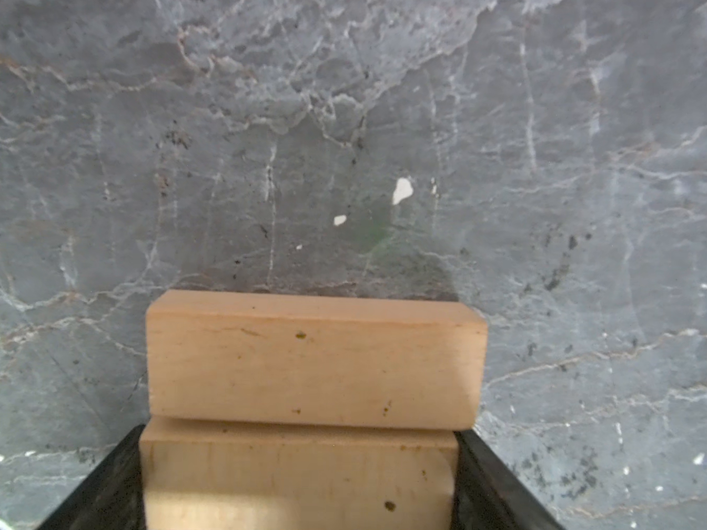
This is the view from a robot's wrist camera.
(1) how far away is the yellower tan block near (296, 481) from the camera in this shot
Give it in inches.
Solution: 3.2 inches.
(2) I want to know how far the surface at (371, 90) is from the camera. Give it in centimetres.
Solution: 8.2 centimetres.
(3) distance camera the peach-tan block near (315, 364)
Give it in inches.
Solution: 3.1 inches.
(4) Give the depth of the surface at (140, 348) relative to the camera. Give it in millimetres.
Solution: 87 millimetres.
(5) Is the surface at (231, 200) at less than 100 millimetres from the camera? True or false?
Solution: True.
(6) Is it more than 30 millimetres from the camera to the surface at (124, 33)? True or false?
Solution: True.
